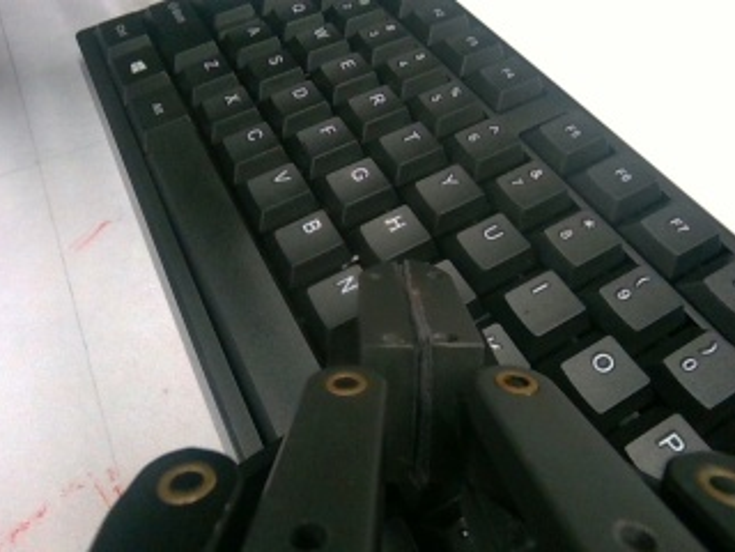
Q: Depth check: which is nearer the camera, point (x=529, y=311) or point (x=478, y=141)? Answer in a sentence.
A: Between point (x=529, y=311) and point (x=478, y=141), the one that comes first in depth is point (x=529, y=311).
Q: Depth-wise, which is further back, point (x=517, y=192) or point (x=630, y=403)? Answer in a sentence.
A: Comparing how far point (x=517, y=192) and point (x=630, y=403) are from the camera, the farther is point (x=517, y=192).
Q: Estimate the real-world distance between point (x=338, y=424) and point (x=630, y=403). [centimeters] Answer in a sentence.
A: Measured point to point, point (x=338, y=424) and point (x=630, y=403) are 6.9 centimetres apart.
